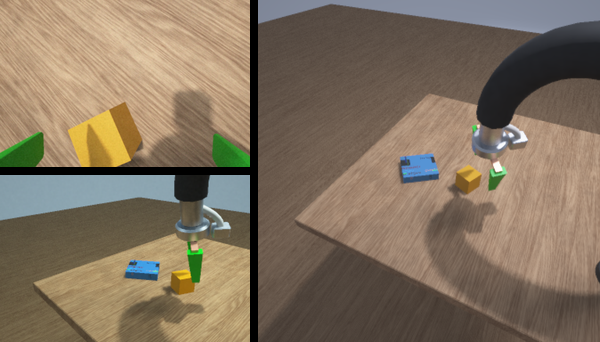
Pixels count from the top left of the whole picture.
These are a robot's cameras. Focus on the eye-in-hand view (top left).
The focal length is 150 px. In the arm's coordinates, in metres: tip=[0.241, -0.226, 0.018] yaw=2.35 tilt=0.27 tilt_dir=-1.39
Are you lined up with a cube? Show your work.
Cube: pixel (106, 140)
Where the gripper would land: (150, 112)
Offset right in the image: about -0.032 m
Offset up in the image: about -0.016 m
Image right, in the arm's axes = (cos(yaw), sin(yaw)) = (cos(2.35), sin(2.35)) = (-0.703, 0.711)
Image up, in the arm's axes = (-sin(yaw), cos(yaw)) = (-0.711, -0.703)
Move = offset right * image right + offset up * image up = -0.032 * (-0.703, 0.711) + (-0.016) * (-0.711, -0.703) = (0.034, -0.012) m
Target = tip + move = (0.241, -0.226) + (0.034, -0.012) = (0.275, -0.238) m
Distance to move = sqrt(0.034^2 + (-0.012)^2) = 0.036 m
Lined up (within 0.02 m)? 0.036 >= 0.02, so no
